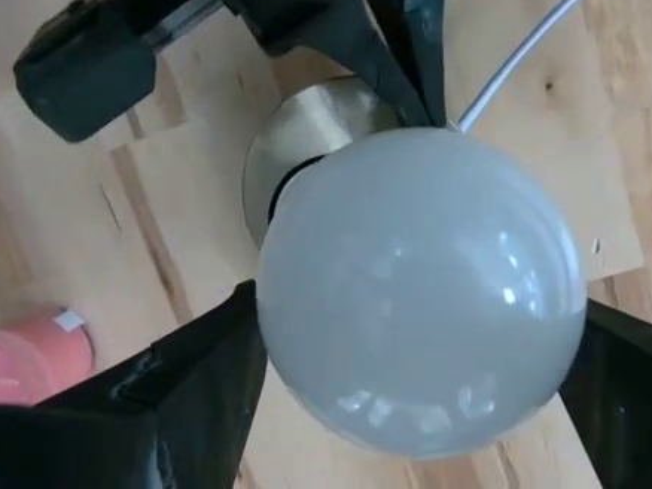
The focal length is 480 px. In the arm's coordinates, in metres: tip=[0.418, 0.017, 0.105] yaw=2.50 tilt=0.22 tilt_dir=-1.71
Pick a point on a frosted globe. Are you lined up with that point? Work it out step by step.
Frosted globe: at (422, 289)
Where the gripper would land: (408, 305)
Gap right in the image: about 0.003 m
Gap up in the image: about 0.013 m
Image right, in the arm's axes = (cos(yaw), sin(yaw)) = (cos(2.50), sin(2.50)) = (-0.801, 0.598)
Image up, in the arm's axes = (-sin(yaw), cos(yaw)) = (-0.598, -0.801)
Move = gap right * image right + gap up * image up = 0.003 * (-0.801, 0.598) + 0.013 * (-0.598, -0.801) = (-0.010, -0.009) m
New position = tip + move = (0.418, 0.017) + (-0.010, -0.009) = (0.408, 0.008) m
Length of the move = sqrt((-0.010)^2 + (-0.009)^2) = 0.013 m
Lined up (within 0.02 m)? 0.013 < 0.02, so yes
